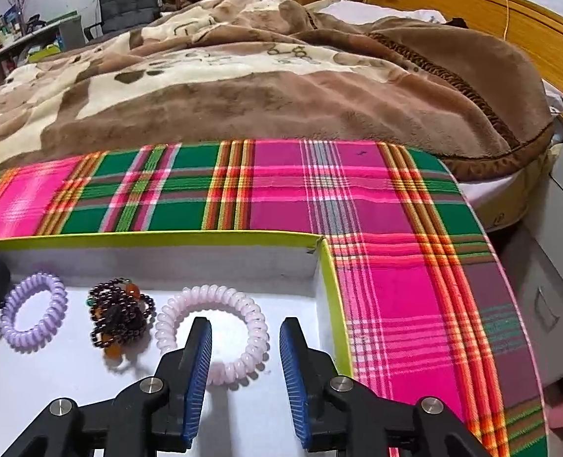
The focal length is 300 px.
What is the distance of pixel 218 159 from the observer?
0.796 ft

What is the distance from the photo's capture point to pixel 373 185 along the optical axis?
0.226 meters

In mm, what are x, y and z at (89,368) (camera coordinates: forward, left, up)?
(118, 95, -70)

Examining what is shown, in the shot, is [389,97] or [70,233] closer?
[70,233]

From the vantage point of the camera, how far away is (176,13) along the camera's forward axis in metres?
0.987

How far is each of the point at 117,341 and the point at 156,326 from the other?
0.83 inches

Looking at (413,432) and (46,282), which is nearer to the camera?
(413,432)

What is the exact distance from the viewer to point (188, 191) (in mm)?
213

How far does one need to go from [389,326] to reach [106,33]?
2.467m

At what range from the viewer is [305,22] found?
94.4 cm

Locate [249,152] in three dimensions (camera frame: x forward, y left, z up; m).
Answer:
(0.251, 0.026, 0.065)

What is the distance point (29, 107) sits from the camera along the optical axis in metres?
0.515

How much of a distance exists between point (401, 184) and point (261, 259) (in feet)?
0.472

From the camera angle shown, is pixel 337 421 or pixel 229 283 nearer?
pixel 337 421

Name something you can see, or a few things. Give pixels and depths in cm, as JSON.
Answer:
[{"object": "plaid cloth", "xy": [344, 196], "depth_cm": 21.5}, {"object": "shallow box", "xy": [332, 294], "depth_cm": 12.9}, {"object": "bed", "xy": [295, 83], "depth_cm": 50.9}]

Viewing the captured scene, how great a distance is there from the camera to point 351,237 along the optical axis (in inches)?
7.43

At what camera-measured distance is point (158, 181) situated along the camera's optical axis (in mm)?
222

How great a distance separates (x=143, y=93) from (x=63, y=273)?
45.8 centimetres
